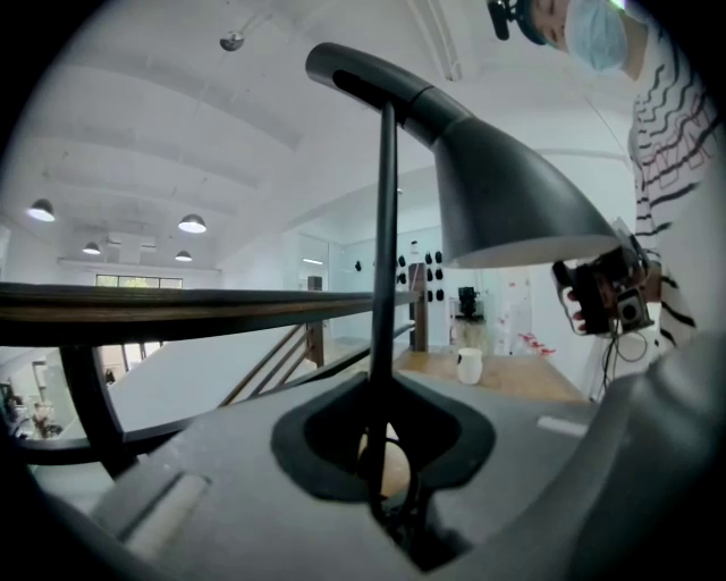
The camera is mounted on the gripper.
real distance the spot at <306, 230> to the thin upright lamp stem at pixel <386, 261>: 14 ft
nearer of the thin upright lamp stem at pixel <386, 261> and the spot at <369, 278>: the thin upright lamp stem at pixel <386, 261>
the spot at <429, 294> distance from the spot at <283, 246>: 11 ft
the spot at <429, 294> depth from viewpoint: 12 ft
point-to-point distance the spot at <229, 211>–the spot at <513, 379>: 21 ft
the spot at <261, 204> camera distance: 11 ft
